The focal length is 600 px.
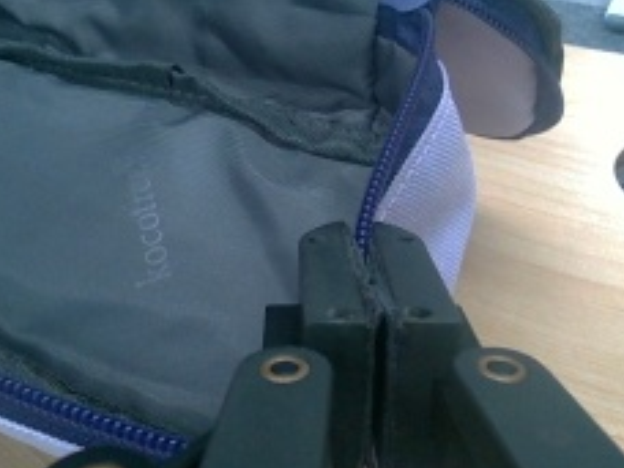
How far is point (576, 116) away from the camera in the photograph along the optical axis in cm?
29.4

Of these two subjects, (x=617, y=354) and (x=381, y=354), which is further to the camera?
(x=617, y=354)

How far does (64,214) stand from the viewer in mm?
147

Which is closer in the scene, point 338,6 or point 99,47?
point 338,6

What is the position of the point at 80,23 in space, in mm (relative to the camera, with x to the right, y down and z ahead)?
(-75, -68, 191)

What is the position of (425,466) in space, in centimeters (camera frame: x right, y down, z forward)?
(1.5, 3.1, 7.9)

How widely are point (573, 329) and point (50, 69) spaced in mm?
203

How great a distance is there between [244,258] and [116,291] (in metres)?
0.028

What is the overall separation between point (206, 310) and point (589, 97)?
0.260 metres

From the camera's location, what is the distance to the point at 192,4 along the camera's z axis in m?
0.180

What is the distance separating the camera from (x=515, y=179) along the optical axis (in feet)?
0.888

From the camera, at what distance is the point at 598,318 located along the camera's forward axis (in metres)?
0.222

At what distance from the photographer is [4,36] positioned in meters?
0.197

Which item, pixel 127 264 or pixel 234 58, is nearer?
pixel 127 264

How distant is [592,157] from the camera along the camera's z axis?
0.275 meters

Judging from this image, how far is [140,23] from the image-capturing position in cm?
18.6

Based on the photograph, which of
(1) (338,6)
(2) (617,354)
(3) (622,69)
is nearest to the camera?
(1) (338,6)

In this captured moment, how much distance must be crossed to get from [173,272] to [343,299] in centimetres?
5.5

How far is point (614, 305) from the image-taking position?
225 mm

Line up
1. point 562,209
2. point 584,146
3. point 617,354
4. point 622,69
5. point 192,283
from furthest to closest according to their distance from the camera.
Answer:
1. point 622,69
2. point 584,146
3. point 562,209
4. point 617,354
5. point 192,283

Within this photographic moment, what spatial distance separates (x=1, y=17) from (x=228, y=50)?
8.3 centimetres

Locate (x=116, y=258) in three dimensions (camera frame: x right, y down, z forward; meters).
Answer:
(-0.044, 0.006, 0.131)

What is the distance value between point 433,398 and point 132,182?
0.106 meters
